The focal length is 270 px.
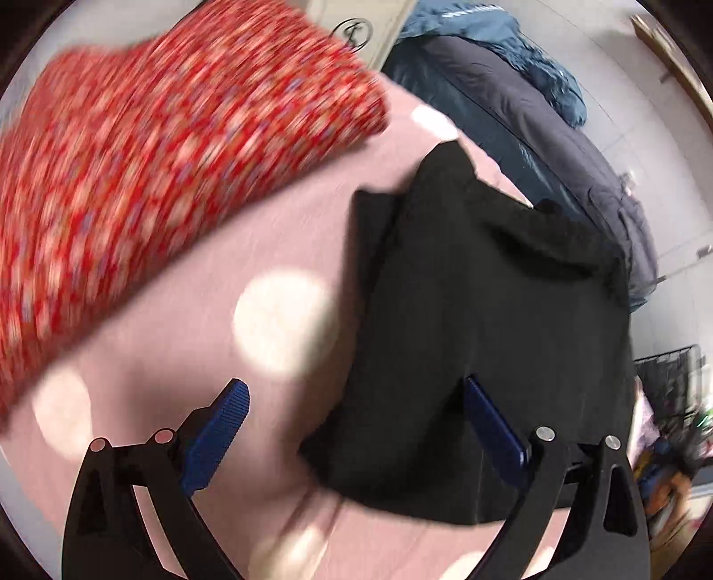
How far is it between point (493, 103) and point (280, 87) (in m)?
0.883

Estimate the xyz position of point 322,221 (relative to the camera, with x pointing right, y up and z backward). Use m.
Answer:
(-0.026, 0.062, -0.208)

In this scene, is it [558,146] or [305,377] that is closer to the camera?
[305,377]

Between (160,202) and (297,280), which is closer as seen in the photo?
(160,202)

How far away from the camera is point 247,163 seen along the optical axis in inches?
5.56

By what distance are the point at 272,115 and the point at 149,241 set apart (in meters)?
0.108

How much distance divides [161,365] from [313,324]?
11.0cm

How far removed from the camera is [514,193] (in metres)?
0.327

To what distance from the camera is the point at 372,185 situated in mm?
234

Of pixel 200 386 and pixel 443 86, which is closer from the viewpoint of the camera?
pixel 200 386

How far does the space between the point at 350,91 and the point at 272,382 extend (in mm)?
220

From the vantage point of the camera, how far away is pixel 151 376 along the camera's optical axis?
13.7 centimetres

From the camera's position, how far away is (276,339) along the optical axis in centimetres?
17.4

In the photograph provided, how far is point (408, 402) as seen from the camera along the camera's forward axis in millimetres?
127

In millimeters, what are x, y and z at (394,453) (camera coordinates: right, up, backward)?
(19, -75, -118)

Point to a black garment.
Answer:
[481,321]

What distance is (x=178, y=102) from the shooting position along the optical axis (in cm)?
10.7

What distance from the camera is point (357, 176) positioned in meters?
0.232

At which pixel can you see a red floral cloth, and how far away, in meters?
[169, 142], 0.105 meters
